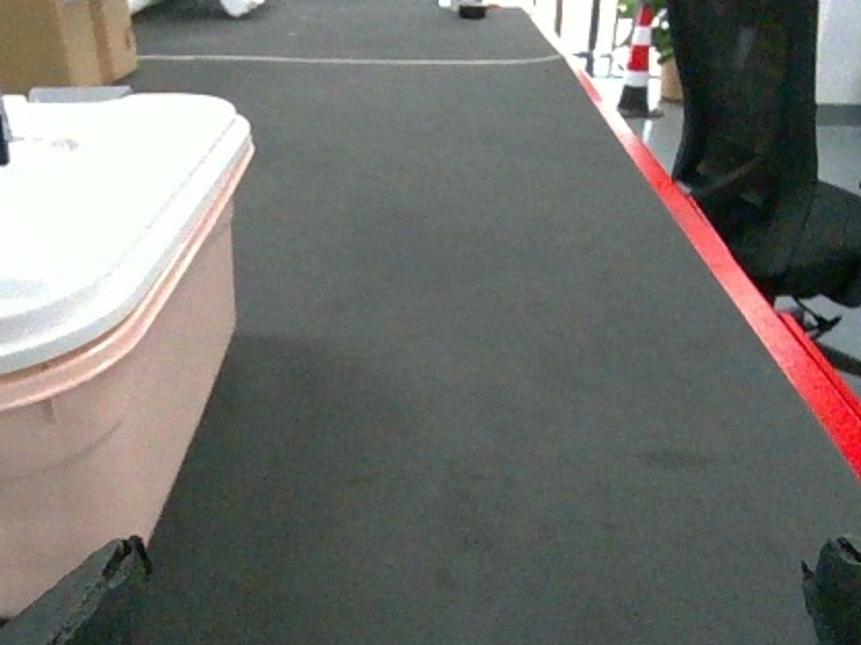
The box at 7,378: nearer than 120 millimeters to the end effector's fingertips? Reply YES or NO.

NO

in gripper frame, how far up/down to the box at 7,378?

down by 64 millimeters

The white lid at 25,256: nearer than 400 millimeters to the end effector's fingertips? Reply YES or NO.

YES

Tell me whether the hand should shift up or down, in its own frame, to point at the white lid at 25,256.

down

